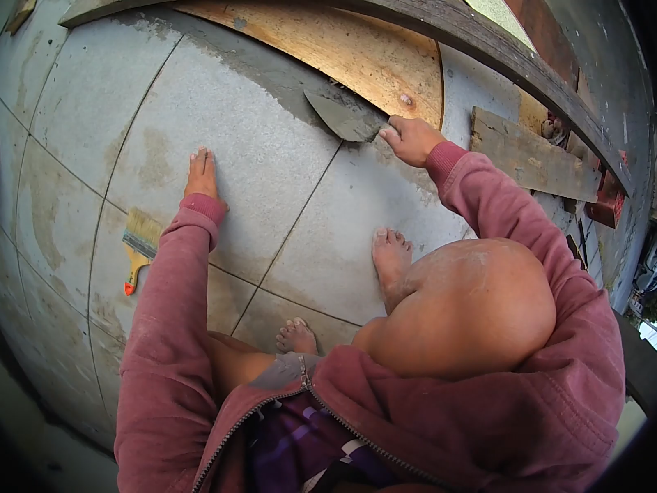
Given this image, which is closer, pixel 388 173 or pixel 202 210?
pixel 202 210

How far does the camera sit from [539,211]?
222 mm

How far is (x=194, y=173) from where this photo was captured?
36.4 centimetres

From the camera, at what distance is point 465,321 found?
0.142 meters

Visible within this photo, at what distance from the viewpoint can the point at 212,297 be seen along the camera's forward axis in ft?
1.663

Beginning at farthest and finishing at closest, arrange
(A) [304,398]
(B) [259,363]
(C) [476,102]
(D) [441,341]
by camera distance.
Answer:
1. (C) [476,102]
2. (B) [259,363]
3. (A) [304,398]
4. (D) [441,341]

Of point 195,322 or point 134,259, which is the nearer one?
point 195,322

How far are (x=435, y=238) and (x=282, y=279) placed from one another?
367 millimetres

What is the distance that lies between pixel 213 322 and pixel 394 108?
0.606 m

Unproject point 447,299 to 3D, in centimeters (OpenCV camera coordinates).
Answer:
(8.4, 4.0, 16.5)

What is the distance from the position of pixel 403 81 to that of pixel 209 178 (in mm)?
417

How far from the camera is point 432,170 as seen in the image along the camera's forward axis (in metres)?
0.320

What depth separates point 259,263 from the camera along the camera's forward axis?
1.641 feet

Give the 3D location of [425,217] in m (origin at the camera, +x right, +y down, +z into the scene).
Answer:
(0.223, -0.061, 0.545)

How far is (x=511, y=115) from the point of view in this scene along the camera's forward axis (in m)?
0.507

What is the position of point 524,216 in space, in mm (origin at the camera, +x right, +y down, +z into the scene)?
(226, -24, 223)

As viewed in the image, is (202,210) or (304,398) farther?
(202,210)

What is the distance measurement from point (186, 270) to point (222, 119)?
0.288 meters

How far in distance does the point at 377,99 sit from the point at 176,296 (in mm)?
457

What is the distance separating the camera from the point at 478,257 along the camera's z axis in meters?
0.156

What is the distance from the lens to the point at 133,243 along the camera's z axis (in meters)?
0.402

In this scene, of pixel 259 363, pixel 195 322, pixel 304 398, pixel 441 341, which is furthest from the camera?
pixel 259 363

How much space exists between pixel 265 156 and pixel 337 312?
0.376 meters
